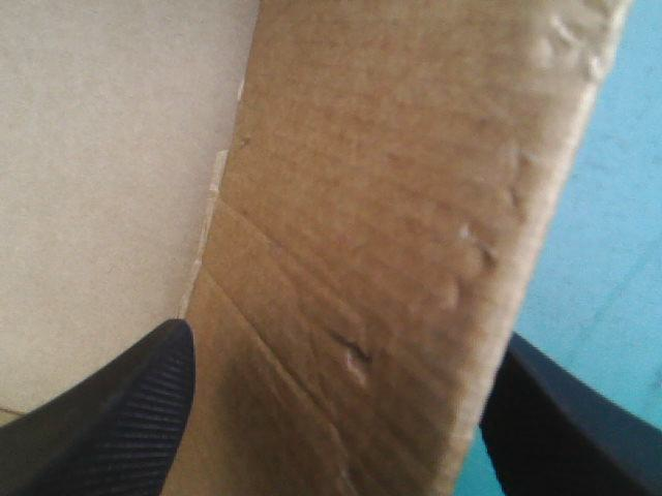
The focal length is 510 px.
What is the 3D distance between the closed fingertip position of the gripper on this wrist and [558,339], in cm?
9.1

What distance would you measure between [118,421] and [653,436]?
8.2 cm

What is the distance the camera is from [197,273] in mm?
171

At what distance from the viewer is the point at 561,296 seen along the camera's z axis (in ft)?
0.561

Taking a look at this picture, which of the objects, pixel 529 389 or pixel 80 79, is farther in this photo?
pixel 80 79

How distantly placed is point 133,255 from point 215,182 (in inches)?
1.54

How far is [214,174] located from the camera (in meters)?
0.170

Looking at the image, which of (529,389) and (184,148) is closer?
(529,389)

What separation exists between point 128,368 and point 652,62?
0.168 m

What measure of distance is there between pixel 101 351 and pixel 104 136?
0.247 ft

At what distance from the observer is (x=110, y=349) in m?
0.182

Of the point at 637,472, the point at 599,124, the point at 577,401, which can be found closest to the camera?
the point at 637,472

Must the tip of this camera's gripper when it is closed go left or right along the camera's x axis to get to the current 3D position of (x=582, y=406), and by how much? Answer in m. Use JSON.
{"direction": "right", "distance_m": 0.040}

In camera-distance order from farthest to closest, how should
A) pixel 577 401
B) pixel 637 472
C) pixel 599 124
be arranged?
pixel 599 124 → pixel 577 401 → pixel 637 472

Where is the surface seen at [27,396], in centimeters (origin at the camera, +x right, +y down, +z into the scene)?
(-10.9, 6.2, 18.6)

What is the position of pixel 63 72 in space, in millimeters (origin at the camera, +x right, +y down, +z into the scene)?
(-87, -49, 168)

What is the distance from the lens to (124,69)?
16.7 centimetres

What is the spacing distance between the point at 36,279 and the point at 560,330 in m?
0.180

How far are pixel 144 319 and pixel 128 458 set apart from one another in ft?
0.319

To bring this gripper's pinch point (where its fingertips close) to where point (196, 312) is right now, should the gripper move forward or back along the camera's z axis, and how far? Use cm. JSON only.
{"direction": "forward", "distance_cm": 3.6}

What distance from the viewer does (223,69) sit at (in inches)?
6.51

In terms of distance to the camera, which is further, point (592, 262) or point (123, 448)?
point (592, 262)

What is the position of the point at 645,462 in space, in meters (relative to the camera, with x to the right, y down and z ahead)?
(0.042, 0.032, 0.068)

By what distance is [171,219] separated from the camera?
0.174 meters

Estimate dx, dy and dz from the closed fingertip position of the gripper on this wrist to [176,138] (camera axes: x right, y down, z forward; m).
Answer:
(-0.052, -0.060, 0.047)

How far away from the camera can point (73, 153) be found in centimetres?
17.2

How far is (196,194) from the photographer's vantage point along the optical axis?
0.565 ft
